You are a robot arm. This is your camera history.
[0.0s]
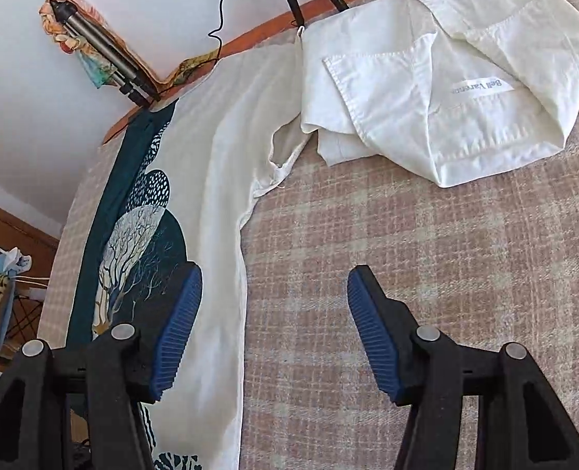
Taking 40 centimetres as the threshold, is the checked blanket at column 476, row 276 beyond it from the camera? no
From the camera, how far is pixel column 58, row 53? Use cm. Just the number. 49.6
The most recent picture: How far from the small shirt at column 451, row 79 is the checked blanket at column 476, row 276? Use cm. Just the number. 13.8
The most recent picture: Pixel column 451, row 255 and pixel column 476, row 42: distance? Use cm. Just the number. 16.1
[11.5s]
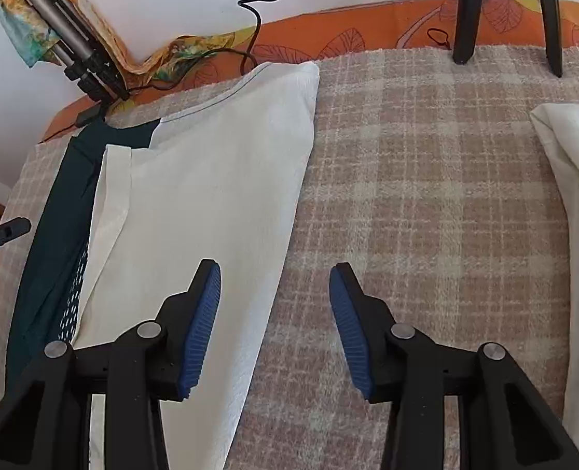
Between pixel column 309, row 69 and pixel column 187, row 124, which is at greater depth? pixel column 187, row 124
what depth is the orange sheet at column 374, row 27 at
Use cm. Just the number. 22.4
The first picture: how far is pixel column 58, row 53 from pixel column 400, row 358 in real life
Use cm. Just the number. 81.9
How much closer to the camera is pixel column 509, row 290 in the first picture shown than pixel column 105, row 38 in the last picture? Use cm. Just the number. 7.8
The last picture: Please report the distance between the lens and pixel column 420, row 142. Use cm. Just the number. 17.3
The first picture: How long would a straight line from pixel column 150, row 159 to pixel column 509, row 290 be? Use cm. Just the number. 49.1
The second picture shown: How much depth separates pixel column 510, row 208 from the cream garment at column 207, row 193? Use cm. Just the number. 7.6
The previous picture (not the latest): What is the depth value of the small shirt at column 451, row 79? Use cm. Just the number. 19.0
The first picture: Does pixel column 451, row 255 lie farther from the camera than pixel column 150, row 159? no
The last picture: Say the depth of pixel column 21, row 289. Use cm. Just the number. 26.7
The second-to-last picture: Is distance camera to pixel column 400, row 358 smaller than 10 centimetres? yes
